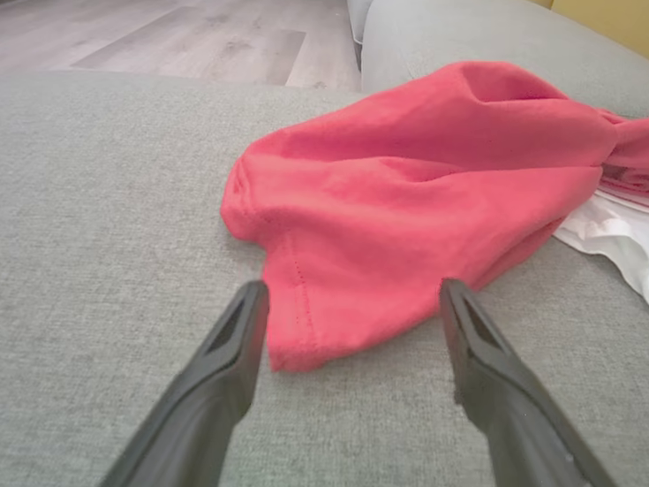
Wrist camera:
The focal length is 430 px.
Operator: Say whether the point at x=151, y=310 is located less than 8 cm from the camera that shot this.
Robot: No.
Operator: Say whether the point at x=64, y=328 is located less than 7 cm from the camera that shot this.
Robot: No.
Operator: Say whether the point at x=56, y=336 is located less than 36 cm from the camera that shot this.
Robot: Yes.
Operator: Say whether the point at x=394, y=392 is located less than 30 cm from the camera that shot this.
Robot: Yes.
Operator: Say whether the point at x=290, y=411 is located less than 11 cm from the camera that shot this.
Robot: No.
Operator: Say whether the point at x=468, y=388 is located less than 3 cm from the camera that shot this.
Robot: No.
